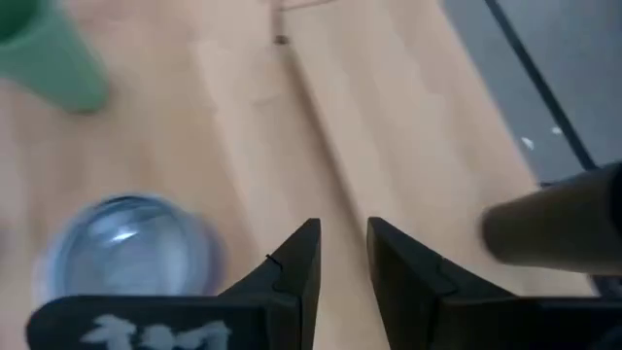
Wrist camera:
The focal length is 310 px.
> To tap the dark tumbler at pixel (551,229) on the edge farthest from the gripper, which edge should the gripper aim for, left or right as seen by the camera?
Right.
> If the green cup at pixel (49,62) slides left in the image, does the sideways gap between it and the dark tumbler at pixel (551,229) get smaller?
No.
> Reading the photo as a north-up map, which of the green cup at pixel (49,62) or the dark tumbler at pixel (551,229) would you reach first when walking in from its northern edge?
The green cup.
